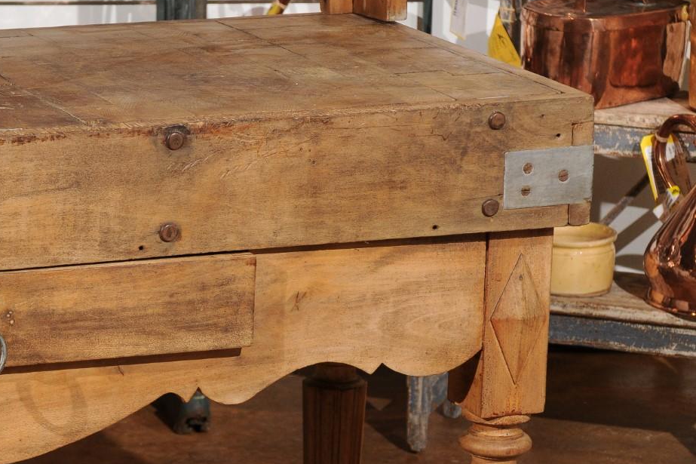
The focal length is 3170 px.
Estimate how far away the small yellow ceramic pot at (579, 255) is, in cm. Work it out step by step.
Edges: (583, 224), (583, 297)
True span ≈ 14.8 cm
Apparent span = 297 - 224 = 73 px
Distance from the camera = focal length · true span / apparent span = 3170 · 14.8 / 73 = 642.7 cm
